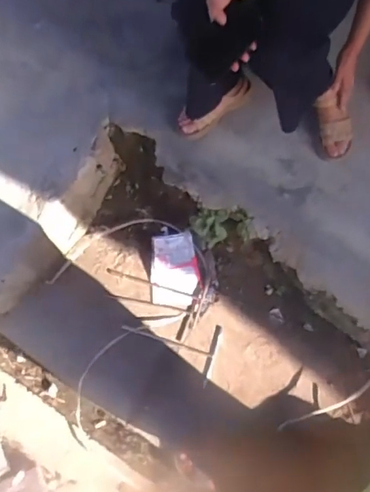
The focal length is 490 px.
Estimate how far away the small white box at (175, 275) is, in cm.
150.3
